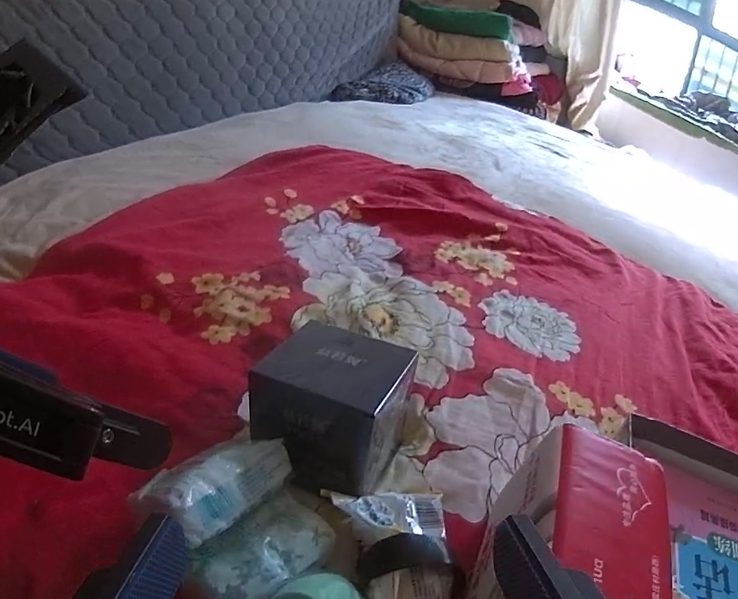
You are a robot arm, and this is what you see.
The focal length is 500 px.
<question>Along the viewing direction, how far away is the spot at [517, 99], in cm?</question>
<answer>180.6 centimetres</answer>
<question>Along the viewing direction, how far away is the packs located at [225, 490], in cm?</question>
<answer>21.3 centimetres</answer>
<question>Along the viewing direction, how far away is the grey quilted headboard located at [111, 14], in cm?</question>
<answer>65.9 centimetres</answer>
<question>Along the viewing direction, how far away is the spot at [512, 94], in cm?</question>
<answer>178.0 centimetres</answer>
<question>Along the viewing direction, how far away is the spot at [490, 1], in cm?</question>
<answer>233.8 centimetres</answer>
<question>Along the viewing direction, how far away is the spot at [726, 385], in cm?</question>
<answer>41.7 centimetres</answer>
